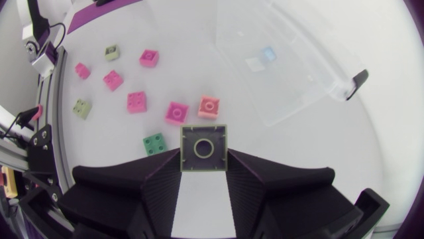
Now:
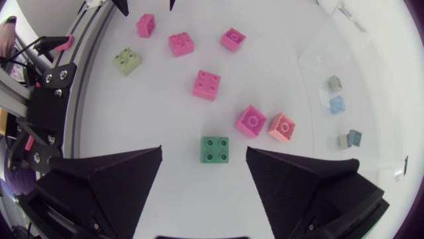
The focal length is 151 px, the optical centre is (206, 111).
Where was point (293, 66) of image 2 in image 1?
[211, 52]
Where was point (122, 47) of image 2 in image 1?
[76, 100]
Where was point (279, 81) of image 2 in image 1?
[199, 71]
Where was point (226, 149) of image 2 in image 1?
[161, 142]
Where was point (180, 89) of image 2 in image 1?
[121, 113]
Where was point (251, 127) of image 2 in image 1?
[177, 118]
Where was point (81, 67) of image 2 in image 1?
[54, 124]
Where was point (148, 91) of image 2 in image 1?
[101, 123]
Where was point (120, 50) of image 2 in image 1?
[75, 102]
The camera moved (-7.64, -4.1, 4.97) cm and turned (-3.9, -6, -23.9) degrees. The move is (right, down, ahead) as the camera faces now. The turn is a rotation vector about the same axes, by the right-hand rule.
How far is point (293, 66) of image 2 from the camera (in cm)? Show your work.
Same point in image 1: (211, 52)
Lens distortion: too large to triangulate
Estimated depth ≈ 26.3 cm
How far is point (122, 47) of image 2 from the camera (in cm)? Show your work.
Same point in image 1: (76, 100)
Lens distortion: too large to triangulate
Estimated depth ≈ 21.5 cm
